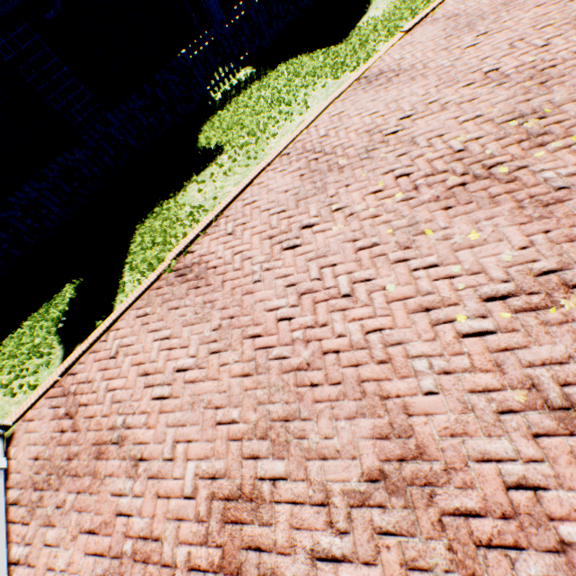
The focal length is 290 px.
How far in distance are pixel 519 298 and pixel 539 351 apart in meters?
0.52

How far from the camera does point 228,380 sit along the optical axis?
11.2 feet

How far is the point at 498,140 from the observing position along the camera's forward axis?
3.82 m

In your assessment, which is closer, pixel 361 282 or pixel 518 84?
pixel 361 282

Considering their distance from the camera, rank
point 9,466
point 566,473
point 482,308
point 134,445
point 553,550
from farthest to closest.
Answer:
point 9,466 → point 134,445 → point 482,308 → point 566,473 → point 553,550

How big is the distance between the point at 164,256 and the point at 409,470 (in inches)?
189

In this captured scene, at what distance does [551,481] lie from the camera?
6.52ft

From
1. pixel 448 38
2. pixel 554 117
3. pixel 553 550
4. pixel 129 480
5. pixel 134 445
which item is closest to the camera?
pixel 553 550

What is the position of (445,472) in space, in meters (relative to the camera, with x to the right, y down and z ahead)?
(1.22, 1.43, 2.22)

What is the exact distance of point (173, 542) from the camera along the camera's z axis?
2.70 meters

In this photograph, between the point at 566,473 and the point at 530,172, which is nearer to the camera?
the point at 566,473

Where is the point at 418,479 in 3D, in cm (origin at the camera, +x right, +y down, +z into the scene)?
(103, 150, 226)

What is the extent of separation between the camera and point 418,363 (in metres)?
2.71

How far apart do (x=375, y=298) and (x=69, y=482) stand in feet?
14.0

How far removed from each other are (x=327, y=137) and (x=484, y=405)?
4990 millimetres

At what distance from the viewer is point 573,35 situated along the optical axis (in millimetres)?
4449

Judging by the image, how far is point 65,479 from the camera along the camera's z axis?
3545 mm

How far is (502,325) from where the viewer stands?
2615 mm

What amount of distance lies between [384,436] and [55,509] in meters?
3.89

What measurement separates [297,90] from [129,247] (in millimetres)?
5318

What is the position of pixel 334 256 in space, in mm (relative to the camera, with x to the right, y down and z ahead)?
(612, -410, 3801)

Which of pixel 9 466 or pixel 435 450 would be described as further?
pixel 9 466

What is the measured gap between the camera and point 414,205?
3746mm
